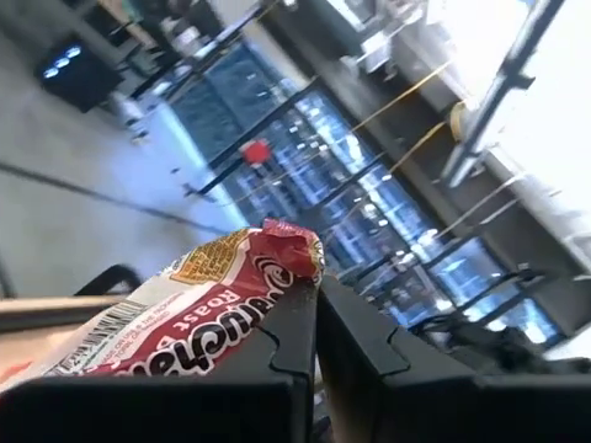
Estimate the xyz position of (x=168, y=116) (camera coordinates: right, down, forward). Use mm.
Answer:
(-1439, -1186, 4450)

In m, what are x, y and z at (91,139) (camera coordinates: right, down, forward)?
(-1.622, -0.651, 3.107)

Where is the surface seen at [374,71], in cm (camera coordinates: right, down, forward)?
(80.8, -153.0, 411.3)

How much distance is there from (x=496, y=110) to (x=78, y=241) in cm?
237.6

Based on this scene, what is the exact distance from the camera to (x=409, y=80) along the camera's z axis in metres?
4.03

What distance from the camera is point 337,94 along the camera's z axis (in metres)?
4.15

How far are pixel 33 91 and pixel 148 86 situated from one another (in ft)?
4.55

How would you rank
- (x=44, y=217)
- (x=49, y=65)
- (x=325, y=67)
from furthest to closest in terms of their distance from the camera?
(x=325, y=67)
(x=49, y=65)
(x=44, y=217)

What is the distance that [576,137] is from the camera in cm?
281.5

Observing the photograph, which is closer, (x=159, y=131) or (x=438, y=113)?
(x=438, y=113)

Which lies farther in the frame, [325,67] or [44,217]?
[325,67]

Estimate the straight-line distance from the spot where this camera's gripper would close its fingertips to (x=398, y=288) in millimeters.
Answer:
3801

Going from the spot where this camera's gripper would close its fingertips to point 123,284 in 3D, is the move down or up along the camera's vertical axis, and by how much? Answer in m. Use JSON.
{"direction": "down", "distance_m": 0.093}

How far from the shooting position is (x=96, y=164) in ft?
9.49

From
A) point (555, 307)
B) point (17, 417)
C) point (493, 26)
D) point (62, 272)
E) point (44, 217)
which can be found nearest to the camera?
point (17, 417)

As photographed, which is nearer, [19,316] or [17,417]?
[17,417]

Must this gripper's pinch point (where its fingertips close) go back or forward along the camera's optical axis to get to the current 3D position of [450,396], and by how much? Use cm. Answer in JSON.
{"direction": "back", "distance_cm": 7.0}

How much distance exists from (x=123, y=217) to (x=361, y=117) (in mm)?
2521

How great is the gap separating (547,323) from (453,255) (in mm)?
1004

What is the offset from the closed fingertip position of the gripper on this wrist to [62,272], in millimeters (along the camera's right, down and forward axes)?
(-1133, 226, 1763)

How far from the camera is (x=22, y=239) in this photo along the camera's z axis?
1.80m

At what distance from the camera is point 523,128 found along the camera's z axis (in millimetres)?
3161

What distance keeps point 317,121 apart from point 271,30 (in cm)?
118.1

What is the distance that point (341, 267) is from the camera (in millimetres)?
3907

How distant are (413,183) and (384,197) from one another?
300mm

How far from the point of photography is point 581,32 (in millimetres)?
2267

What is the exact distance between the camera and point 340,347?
7.8 cm
